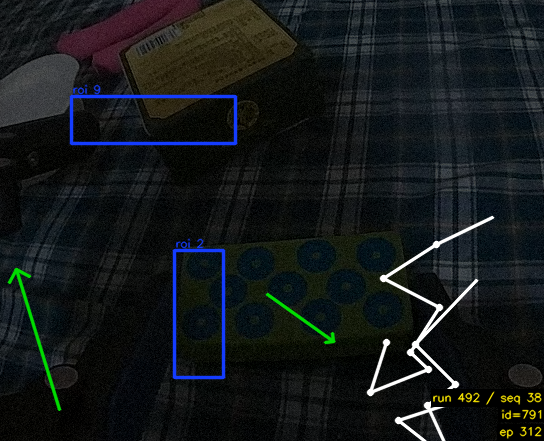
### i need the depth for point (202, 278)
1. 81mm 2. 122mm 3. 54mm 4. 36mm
2.

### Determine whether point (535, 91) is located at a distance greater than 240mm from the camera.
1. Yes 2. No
2.

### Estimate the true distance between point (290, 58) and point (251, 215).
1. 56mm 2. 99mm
1.

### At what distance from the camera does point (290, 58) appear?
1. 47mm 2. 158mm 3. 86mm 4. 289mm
2.

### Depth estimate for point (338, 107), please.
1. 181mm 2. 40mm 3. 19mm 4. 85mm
1.

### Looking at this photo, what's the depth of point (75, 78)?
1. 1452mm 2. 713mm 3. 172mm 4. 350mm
3.

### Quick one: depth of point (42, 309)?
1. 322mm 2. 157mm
2.

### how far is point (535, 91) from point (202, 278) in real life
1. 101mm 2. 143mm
2.

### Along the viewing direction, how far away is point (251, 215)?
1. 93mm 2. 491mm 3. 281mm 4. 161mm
4.

